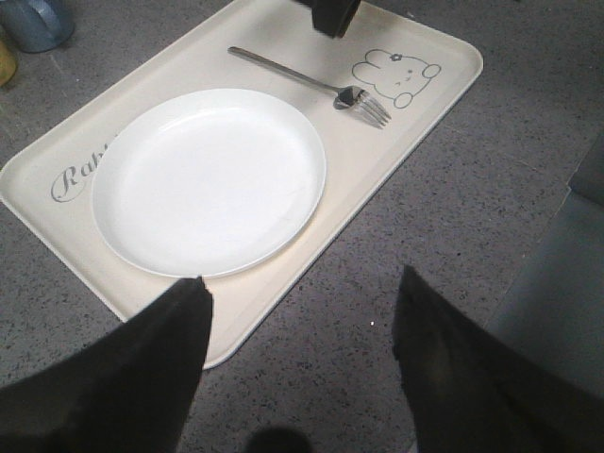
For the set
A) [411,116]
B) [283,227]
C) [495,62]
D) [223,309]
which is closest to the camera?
[223,309]

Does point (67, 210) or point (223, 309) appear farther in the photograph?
point (67, 210)

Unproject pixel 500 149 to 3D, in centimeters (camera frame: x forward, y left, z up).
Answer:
(38.0, -16.2, 4.6)

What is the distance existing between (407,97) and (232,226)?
0.647 feet

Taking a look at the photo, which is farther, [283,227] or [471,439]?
[283,227]

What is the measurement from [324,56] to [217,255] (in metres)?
0.24

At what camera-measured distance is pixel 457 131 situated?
394mm

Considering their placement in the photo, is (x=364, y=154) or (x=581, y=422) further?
(x=364, y=154)

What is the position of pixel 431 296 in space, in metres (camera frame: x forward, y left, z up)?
(0.103, -0.029, -0.020)

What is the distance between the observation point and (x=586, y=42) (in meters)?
0.44

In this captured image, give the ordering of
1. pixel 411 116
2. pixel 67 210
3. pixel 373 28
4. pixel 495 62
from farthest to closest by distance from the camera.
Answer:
1. pixel 373 28
2. pixel 495 62
3. pixel 411 116
4. pixel 67 210

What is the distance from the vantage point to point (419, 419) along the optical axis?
4.02 inches

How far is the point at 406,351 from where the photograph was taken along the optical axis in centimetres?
11.1

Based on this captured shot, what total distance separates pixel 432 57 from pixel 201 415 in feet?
1.20

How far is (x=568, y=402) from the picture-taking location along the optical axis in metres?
0.07

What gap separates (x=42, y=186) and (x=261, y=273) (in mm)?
208

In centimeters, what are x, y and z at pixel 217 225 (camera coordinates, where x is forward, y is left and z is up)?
(35.6, 6.6, -1.5)

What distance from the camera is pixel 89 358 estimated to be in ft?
0.25

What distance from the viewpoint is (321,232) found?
13.67 inches

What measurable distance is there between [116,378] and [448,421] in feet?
0.20

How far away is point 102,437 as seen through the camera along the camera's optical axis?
69 mm

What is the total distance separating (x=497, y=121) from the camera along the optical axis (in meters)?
0.40
